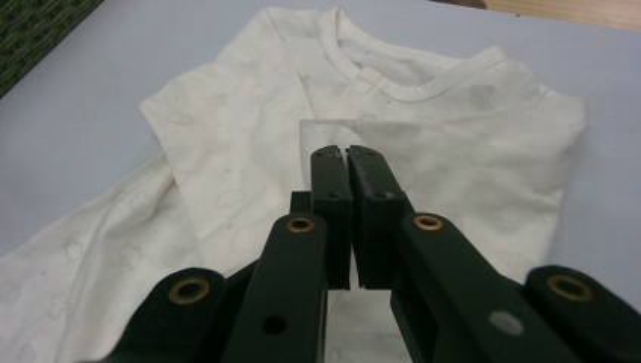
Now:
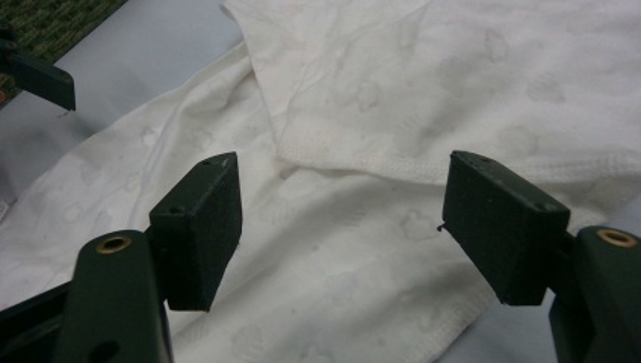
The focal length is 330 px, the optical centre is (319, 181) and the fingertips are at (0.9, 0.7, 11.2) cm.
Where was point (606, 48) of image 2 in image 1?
[497, 184]
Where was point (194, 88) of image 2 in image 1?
[117, 203]
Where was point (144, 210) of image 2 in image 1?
[71, 350]
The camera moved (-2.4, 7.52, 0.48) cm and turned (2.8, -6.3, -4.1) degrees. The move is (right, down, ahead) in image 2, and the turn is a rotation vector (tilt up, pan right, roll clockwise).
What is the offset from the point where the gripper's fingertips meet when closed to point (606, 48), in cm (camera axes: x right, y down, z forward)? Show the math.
Same point in image 1: (497, 184)
Lens distortion: small
Corrected for the turn = (497, 184) rotated by (-2.8, 6.3, 4.1) degrees = (546, 216)
Parallax in y = 216 - 48 = 168 px
Pixels from centre = 216 - 181 = 35 px
Depth = (focal length · move down - pixels from centre · move ahead) / parallax = (330 · 7.52 - 35 · 0.48) / 168 = (2481.6 - 16.8) / 168 = 2464.8 / 168 = 14.7 cm
Right of the camera ≈ 12.9 cm
Down from the camera ≈ -6.0 cm
Offset = (right, down, depth) - fingertips = (12.9, -6.0, 14.7) - (0.9, 0.7, 11.2) = (12.0, -6.7, 3.5) cm
Between the fingers? no
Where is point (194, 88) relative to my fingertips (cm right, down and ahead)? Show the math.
Same point in image 1: (117, 203)
Lens distortion: small
Corrected for the turn = (117, 203) rotated by (-2.8, 6.3, 4.1) degrees = (162, 205)
Parallax in y = 205 - 88 = 117 px
Pixels from centre = 205 - 181 = 24 px
Depth = (focal length · move down - pixels from centre · move ahead) / parallax = (330 · 7.52 - 24 · 0.48) / 117 = (2481.6 - 11.52) / 117 = 2470.08 / 117 = 21.1 cm
Right of the camera = (x - centre x) · depth / focal length = (194 - 319) · 21.1 / 330 = -8.0 cm
Down from the camera = (y - centre y) · depth / focal length = (88 - 181) · 21.1 / 330 = -5.9 cm
Offset = (right, down, depth) - fingertips = (-8.0, -5.9, 21.1) - (0.9, 0.7, 11.2) = (-8.9, -6.6, 9.9) cm
Between the fingers? no
